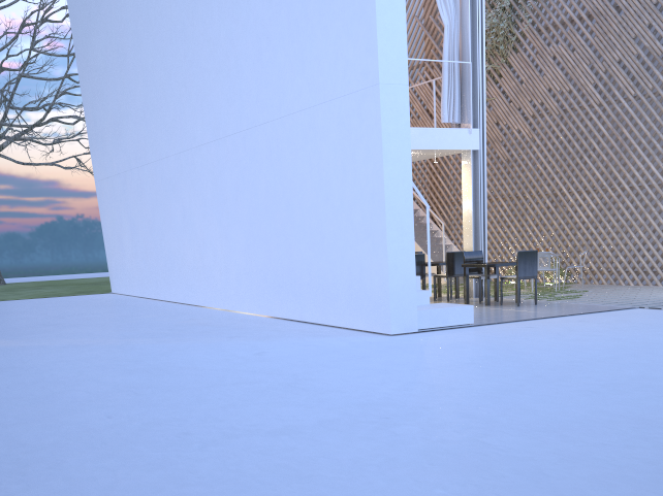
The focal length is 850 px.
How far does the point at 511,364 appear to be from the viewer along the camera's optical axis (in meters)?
3.92

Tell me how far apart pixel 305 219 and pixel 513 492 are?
4.52 m

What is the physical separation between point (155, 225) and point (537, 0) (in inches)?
179

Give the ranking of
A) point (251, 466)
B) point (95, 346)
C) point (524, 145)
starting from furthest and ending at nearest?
point (524, 145) > point (95, 346) > point (251, 466)

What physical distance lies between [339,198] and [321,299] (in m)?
0.74

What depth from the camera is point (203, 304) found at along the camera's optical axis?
28.3 ft

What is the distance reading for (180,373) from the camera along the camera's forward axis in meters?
4.23

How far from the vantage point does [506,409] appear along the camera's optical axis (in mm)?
2899

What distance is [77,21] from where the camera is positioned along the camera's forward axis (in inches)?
463

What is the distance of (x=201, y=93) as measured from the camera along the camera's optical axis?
8031 mm

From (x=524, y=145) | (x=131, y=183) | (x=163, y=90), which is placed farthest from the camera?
(x=131, y=183)

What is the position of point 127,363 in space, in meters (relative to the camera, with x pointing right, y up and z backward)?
(-1.10, -0.62, -4.73)

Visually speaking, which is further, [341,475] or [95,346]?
[95,346]

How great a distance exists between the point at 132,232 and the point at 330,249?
526 cm

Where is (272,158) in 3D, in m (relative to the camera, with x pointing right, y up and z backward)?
(-0.42, 0.59, -6.79)

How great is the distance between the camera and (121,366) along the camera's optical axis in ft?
15.1

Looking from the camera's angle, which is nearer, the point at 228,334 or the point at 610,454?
the point at 610,454

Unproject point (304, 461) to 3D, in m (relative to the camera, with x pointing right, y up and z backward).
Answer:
(-0.08, -0.58, -2.35)

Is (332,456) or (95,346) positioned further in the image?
(95,346)

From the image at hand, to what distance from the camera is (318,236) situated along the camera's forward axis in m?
6.17

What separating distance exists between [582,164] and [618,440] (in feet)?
23.2

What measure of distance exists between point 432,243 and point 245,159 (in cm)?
404

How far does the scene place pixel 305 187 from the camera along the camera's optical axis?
6306 millimetres
